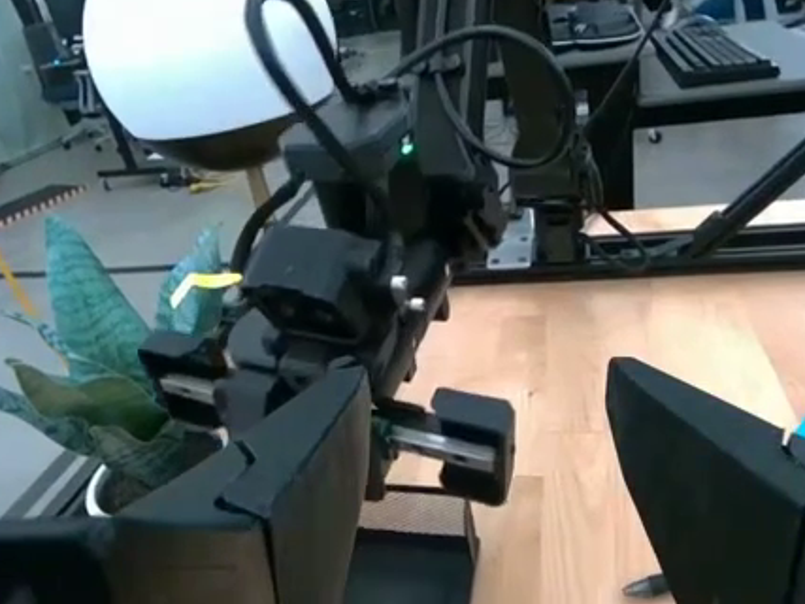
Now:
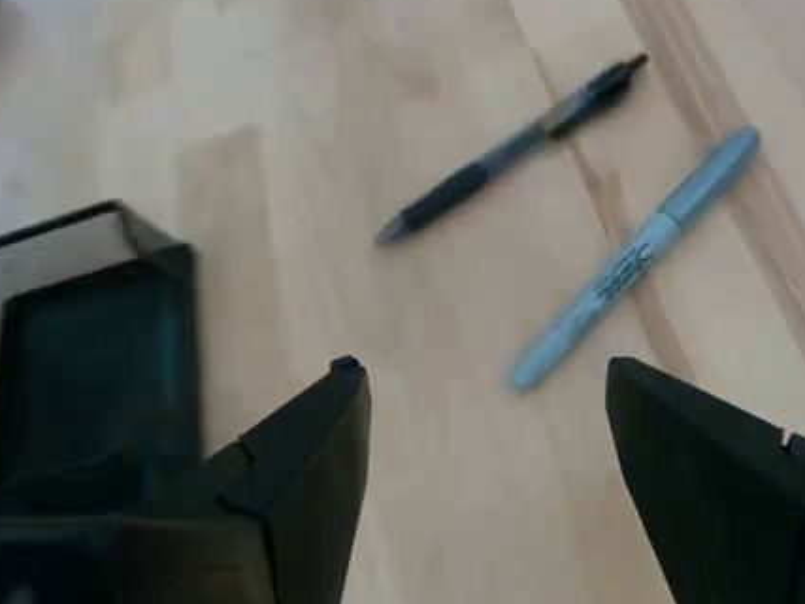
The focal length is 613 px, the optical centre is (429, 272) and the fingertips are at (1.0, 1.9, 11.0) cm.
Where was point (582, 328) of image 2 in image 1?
out of view
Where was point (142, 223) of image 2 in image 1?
[470, 517]
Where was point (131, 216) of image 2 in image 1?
[469, 510]
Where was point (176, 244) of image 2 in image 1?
[479, 537]
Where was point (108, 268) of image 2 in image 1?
[441, 536]
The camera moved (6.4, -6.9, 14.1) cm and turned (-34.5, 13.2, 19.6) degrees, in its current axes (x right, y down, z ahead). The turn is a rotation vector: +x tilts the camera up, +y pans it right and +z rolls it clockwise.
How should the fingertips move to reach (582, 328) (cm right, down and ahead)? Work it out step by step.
Same point in image 1: out of view, so can't triangulate
Estimated depth ≈ 23.3 cm
Right of the camera = (x - centre x) · depth / focal length = (582 - 429) · 23.3 / 613 = 5.8 cm
Down from the camera = (y - centre y) · depth / focal length = (328 - 272) · 23.3 / 613 = 2.1 cm
Offset = (right, down, depth) - fingertips = (5.8, 2.1, 23.3) - (1.0, 1.9, 11.0) = (4.8, 0.2, 12.3) cm
Would closing now pinch that exact spot? no
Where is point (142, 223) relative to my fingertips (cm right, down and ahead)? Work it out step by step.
Same point in image 1: (470, 517)
Lens distortion: small
Corrected for the turn = (470, 517) rotated by (34.5, -13.2, -19.6) degrees = (341, 137)
Shift in x = 341 - 142 = 199 px
Pixels from centre = 341 - 429 = -88 px
Depth = (focal length · move right - pixels from centre · move ahead) / shift = (613 · 6.4 - (-88) · 14.1) / 199 = (3923.2 - (-1240.8)) / 199 = 5164 / 199 = 25.9 cm
Right of the camera = (x - centre x) · depth / focal length = (142 - 429) · 25.9 / 613 = -12.1 cm
Down from the camera = (y - centre y) · depth / focal length = (223 - 272) · 25.9 / 613 = -2.1 cm
Offset = (right, down, depth) - fingertips = (-12.1, -2.1, 25.9) - (1.0, 1.9, 11.0) = (-13.1, -4.0, 14.9) cm
Would closing now pinch that exact spot? no
